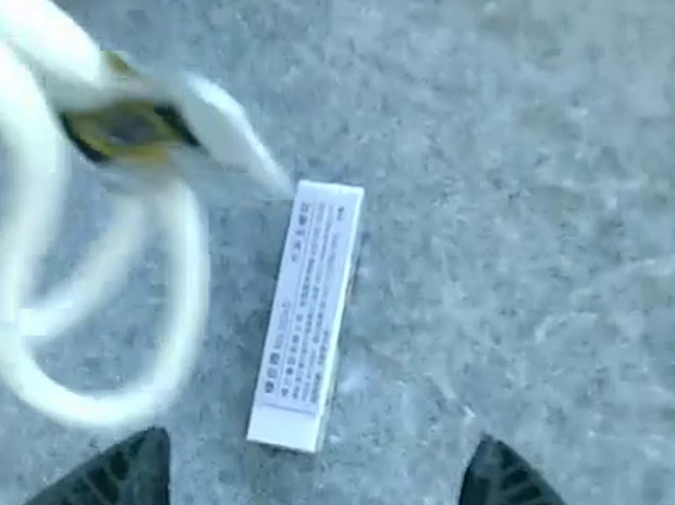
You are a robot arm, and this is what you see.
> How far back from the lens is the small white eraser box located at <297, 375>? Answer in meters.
~0.169 meters
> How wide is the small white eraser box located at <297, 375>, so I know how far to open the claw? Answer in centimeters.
~1.6 centimeters
